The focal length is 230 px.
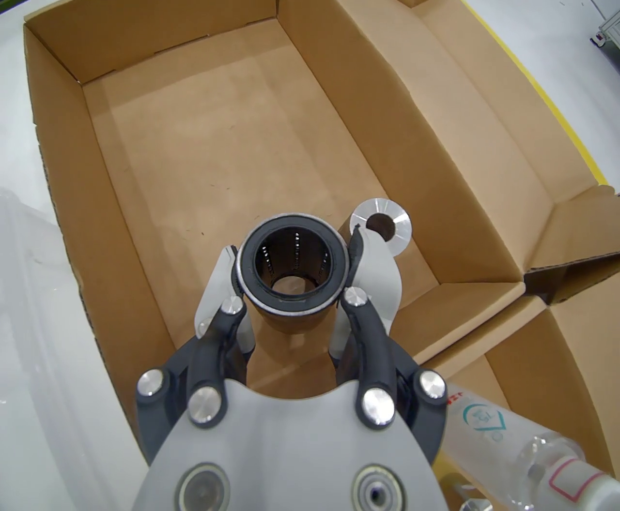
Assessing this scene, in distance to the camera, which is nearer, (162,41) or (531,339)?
(531,339)

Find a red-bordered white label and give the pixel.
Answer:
(569, 479)

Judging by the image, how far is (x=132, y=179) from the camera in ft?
0.611

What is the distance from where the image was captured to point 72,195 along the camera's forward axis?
0.131 m

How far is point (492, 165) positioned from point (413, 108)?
70mm

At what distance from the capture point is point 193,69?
209mm

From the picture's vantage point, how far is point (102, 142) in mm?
191

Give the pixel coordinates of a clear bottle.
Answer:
(490,425)

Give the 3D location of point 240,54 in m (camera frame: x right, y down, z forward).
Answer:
(-0.054, -0.187, 0.215)

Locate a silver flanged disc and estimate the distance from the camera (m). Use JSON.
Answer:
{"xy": [382, 223], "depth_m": 0.145}

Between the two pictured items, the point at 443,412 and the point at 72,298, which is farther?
the point at 72,298

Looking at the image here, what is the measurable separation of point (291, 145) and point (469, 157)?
0.436 ft

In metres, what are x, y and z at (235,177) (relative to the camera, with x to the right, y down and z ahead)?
(-0.051, -0.058, 0.191)

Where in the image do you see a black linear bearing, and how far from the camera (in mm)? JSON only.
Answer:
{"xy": [293, 272], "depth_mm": 162}

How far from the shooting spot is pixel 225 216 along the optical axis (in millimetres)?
185

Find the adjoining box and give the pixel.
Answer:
(557,368)

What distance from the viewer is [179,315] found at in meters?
0.169

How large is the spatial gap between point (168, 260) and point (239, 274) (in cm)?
10.0

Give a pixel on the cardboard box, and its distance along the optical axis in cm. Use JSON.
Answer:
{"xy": [160, 159], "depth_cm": 19.1}

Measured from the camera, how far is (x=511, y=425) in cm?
9.5

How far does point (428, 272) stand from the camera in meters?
0.184

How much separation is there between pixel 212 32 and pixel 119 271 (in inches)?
9.39

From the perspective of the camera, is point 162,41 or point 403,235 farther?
point 162,41
